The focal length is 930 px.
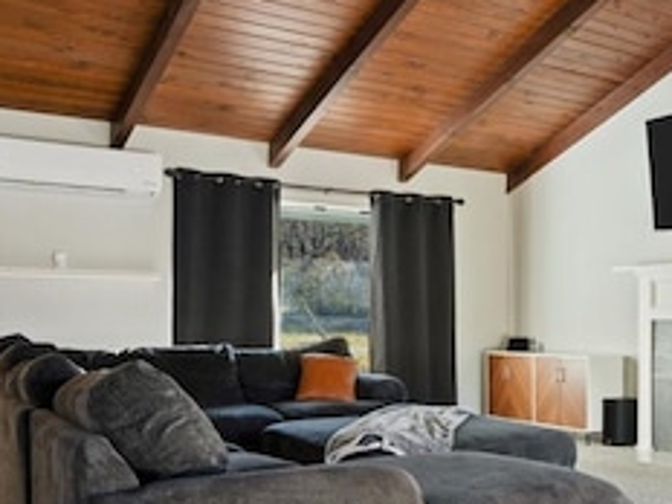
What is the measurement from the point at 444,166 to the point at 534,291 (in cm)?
142

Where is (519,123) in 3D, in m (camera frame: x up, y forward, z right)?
(1.11, 7.95, 1.59)

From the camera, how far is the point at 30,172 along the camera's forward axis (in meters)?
7.08

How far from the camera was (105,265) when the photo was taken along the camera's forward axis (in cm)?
745

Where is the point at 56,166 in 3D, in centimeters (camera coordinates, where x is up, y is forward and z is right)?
(56, 716, -183)

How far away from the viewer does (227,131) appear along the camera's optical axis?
7.85 metres

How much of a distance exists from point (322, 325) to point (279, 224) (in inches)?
37.7

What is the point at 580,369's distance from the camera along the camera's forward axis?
24.7 ft

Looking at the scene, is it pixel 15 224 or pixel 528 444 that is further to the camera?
pixel 15 224

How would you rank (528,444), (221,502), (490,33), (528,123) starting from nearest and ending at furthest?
(221,502), (528,444), (490,33), (528,123)

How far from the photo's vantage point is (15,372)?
11.3 ft

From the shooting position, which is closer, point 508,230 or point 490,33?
point 490,33

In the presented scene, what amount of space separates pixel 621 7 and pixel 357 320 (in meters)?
3.58

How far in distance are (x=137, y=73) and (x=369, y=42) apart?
164 cm

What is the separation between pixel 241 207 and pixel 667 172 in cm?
337

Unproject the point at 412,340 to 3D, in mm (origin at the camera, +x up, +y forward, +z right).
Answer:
(-791, 8338, 702)

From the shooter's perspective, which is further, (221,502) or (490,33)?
(490,33)

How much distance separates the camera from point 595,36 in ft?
22.0

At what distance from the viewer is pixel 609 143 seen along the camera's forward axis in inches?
301

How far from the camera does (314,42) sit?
6.66 metres

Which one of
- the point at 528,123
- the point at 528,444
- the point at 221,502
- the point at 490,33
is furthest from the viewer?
the point at 528,123

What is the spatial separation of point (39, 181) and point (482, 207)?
372 centimetres

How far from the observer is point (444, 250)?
27.9 feet
